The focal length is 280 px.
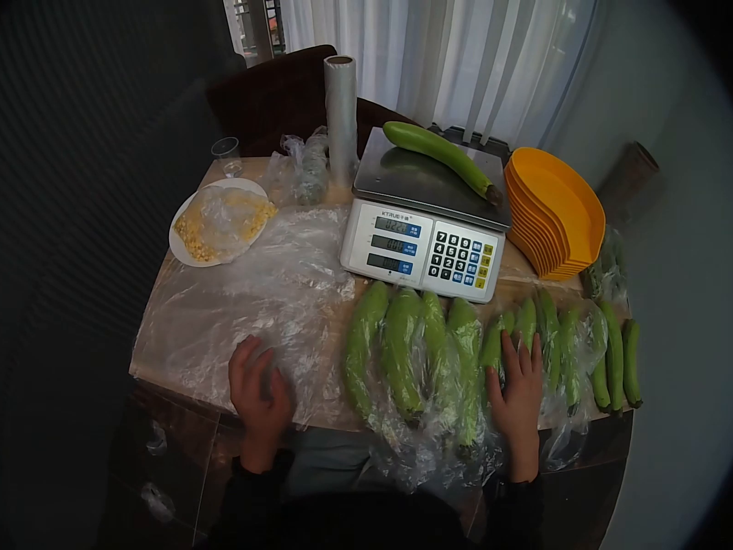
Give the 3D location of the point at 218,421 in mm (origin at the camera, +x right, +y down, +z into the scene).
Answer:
(-635, 645, 989)

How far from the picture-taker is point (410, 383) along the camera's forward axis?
0.390 m

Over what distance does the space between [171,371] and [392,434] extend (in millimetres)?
401

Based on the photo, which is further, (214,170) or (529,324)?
(214,170)

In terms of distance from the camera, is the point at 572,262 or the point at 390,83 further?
the point at 390,83

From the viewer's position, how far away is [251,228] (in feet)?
1.734

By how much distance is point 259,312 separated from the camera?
47.0 cm

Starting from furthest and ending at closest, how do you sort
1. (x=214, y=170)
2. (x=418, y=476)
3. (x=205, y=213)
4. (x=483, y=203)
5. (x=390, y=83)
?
(x=390, y=83) > (x=214, y=170) > (x=483, y=203) > (x=205, y=213) > (x=418, y=476)

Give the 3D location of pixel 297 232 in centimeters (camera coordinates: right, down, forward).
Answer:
(-13.3, -8.3, 53.1)

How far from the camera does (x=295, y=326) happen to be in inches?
18.21

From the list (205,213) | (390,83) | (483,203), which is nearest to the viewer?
(205,213)

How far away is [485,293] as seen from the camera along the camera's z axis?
0.472 meters

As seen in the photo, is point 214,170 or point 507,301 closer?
point 507,301

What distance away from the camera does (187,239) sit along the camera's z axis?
0.485m

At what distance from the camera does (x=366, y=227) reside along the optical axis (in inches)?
18.78

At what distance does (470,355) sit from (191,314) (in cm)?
50.0

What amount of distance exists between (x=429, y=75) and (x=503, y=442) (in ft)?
6.400

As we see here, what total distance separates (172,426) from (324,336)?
1.074 metres

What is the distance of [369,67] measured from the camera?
1.499 metres

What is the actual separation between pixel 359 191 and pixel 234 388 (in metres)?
0.368

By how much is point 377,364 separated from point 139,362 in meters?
0.461

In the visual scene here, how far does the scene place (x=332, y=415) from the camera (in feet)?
1.311

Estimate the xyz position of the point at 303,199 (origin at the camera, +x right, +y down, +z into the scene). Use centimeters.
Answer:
(-12.4, -15.2, 54.0)
